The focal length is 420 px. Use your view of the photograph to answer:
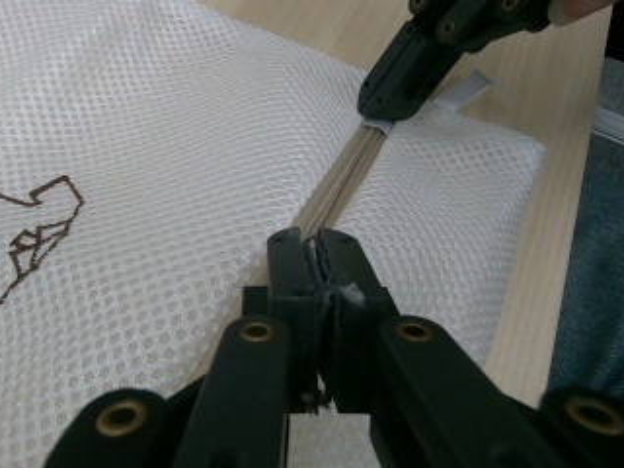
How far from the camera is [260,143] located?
0.583 ft

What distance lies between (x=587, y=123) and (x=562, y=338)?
0.375ft

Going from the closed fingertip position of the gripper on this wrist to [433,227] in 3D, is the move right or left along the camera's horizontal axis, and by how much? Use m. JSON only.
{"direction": "right", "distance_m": 0.046}

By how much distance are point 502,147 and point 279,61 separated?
106mm

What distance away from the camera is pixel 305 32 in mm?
223

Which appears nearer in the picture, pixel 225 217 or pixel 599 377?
pixel 225 217

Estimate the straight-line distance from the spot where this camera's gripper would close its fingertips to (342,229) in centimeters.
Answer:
4.7

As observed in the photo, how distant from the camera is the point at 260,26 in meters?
0.219

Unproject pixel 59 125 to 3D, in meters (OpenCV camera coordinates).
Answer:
(-0.104, -0.045, 0.164)

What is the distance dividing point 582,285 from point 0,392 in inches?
10.67

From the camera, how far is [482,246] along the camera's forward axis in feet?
0.550

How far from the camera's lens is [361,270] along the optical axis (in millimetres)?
88

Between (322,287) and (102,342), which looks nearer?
(322,287)

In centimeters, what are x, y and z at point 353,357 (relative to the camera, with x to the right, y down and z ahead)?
(0.8, 2.3, 7.9)

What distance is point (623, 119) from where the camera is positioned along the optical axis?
3.666ft

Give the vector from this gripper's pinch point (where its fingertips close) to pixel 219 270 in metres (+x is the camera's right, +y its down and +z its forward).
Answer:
(-0.031, 0.006, 0.027)

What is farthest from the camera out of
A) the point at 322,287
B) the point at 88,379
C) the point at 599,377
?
the point at 599,377

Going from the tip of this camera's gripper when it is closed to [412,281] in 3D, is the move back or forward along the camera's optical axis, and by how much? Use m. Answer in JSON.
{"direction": "forward", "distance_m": 0.035}

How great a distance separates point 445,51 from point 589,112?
11.1 centimetres

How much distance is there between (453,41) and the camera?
0.159 m

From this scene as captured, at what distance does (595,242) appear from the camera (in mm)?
243

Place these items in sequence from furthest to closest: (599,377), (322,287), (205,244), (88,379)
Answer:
1. (599,377)
2. (205,244)
3. (88,379)
4. (322,287)

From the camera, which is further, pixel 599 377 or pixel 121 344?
pixel 599 377

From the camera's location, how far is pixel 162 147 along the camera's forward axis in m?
0.170

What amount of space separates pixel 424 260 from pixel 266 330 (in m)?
0.097

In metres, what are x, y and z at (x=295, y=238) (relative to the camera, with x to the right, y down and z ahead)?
(-0.004, 0.001, 0.105)

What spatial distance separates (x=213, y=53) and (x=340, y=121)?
7.0cm
